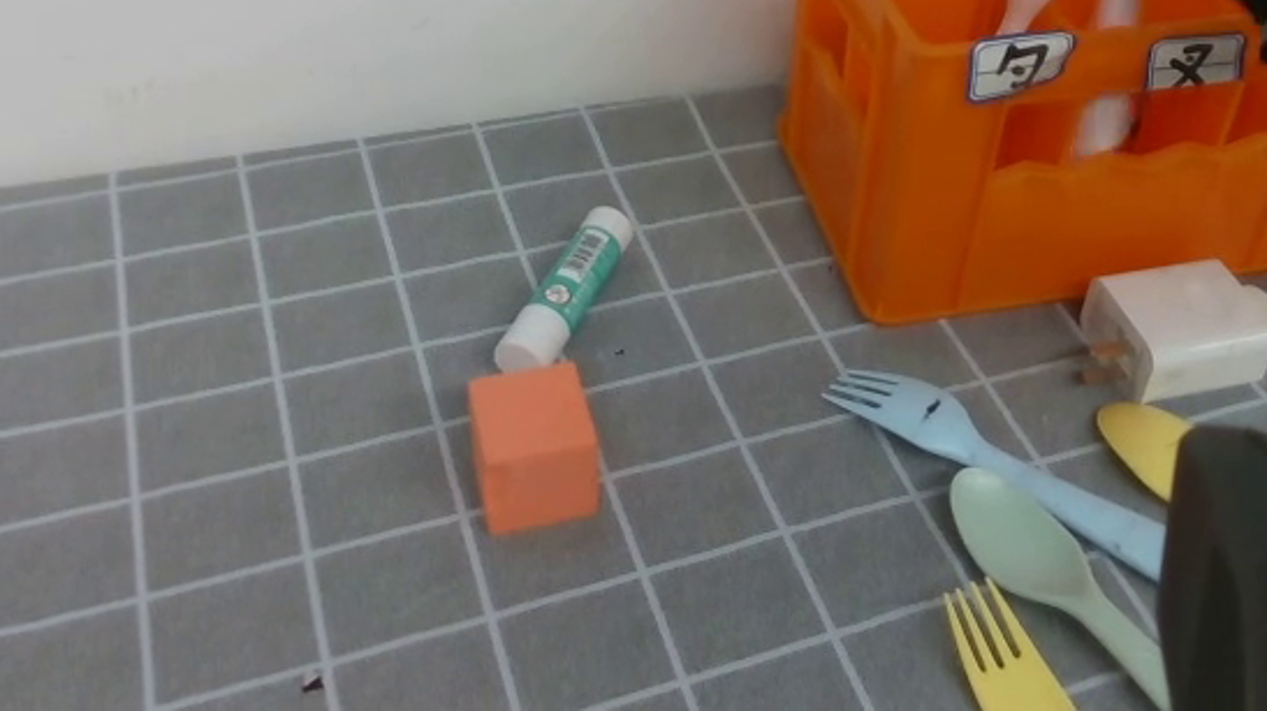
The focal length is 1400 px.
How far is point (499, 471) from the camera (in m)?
0.451
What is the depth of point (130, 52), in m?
0.579
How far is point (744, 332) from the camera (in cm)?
55.2
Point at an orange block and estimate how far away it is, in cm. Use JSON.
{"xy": [538, 466], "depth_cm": 45.2}
